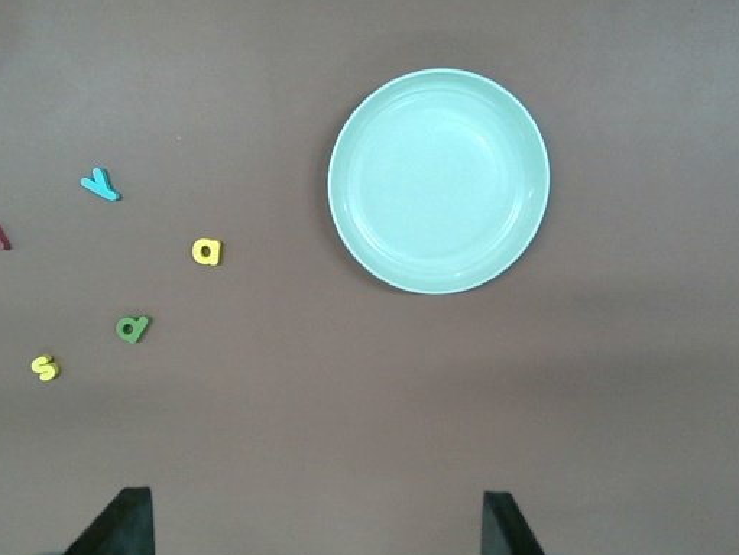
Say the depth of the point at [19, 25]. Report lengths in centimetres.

~49.7 cm

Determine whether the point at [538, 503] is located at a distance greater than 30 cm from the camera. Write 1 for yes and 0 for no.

1

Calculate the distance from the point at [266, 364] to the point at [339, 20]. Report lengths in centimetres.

~33.1 cm

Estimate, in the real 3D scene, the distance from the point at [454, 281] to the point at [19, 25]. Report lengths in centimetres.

~45.5 cm

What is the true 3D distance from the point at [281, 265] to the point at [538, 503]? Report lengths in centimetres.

~37.6 cm

